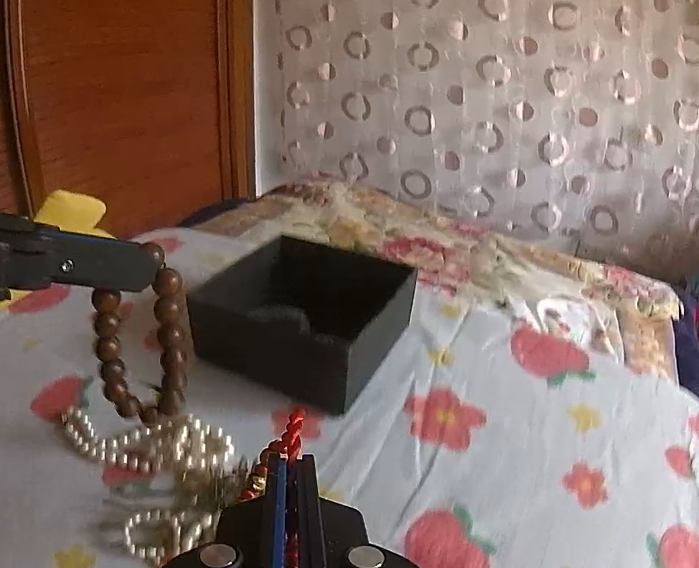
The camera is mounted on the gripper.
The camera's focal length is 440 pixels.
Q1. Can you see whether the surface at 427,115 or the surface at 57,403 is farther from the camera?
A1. surface at 427,115

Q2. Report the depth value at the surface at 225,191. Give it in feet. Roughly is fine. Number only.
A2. 5

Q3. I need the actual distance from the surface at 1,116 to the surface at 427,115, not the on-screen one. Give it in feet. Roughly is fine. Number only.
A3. 6

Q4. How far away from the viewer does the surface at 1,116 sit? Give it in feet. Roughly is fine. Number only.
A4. 2

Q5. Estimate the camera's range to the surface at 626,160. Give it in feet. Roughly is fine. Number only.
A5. 5

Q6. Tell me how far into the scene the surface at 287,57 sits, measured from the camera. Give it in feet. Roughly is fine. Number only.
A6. 7

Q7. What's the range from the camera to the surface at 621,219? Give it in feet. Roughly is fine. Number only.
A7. 6

